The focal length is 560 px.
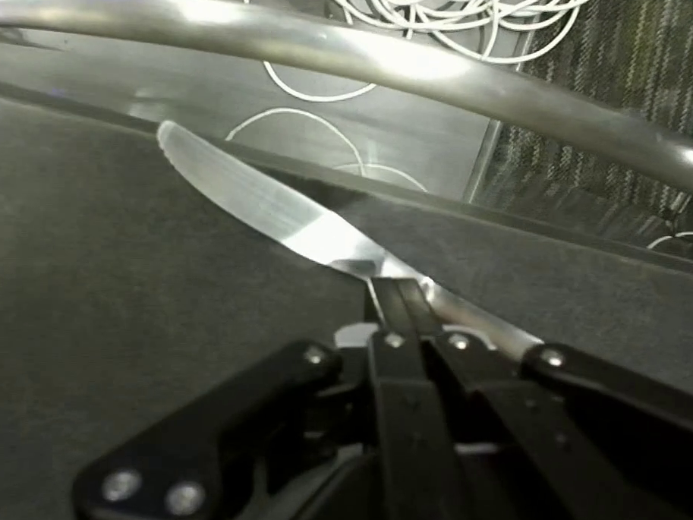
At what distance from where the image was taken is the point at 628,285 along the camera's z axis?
21.1cm

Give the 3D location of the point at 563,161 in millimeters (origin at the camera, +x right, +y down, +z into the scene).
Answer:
(415, -191, 1115)

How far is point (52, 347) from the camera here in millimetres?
192

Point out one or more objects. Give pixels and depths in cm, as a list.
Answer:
- table knife (265,199): 18.4 cm

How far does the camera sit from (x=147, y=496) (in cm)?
8.0

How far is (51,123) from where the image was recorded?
169 millimetres

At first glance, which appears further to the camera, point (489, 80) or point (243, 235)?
point (489, 80)

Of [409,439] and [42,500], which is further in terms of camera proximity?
[42,500]

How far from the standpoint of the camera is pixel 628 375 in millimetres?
120

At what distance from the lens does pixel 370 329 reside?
15.1 cm

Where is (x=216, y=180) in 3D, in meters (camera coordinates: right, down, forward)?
(-0.043, -0.026, 0.180)

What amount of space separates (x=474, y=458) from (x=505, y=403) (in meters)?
0.012

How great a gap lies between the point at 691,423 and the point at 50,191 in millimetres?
181

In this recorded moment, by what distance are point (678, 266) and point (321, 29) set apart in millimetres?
170

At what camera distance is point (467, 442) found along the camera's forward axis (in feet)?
0.354

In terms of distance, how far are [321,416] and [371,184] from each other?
0.096 m

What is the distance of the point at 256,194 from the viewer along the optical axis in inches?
7.21
